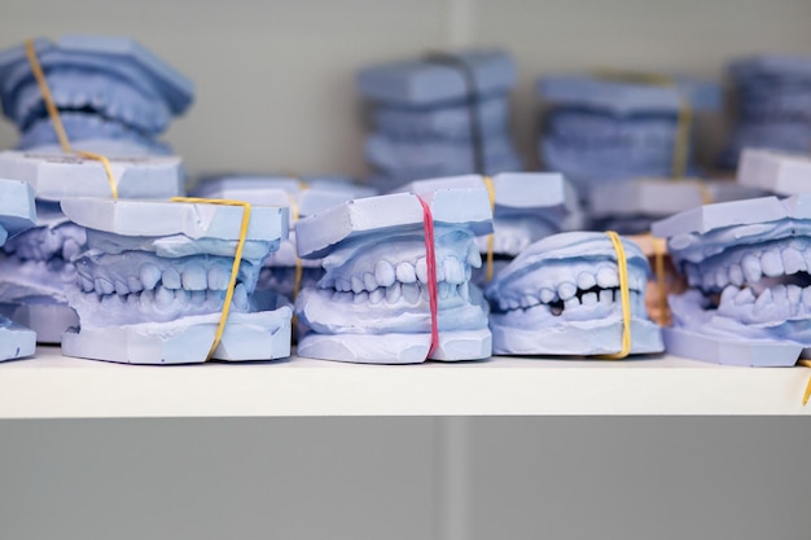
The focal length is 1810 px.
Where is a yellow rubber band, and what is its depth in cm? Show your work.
Pixel: (235, 259)
Edge pixels: (213, 356), (224, 200)
Size in the image = √((224 − 213)² + (356 − 200)²) = 156 px
True size ≈ 4.6 cm
Depth = focal length × true size ÷ size in the image = 1810 × 4.6 ÷ 156 = 53.4 cm
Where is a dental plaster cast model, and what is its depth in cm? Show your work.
Pixel: (172, 281)
Edge pixels: (77, 271), (284, 299)
Size in the image = √((284 − 77)² + (299 − 271)²) = 209 px
True size ≈ 6.2 cm
Depth = focal length × true size ÷ size in the image = 1810 × 6.2 ÷ 209 = 53.7 cm
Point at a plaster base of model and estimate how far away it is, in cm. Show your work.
Pixel: (187, 339)
Edge pixels: (62, 347), (288, 334)
Size in the image = √((288 − 62)² + (347 − 334)²) = 226 px
True size ≈ 6.7 cm
Depth = focal length × true size ÷ size in the image = 1810 × 6.7 ÷ 226 = 53.7 cm
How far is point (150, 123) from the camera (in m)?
0.66
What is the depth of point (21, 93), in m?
0.64
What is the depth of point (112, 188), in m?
0.57
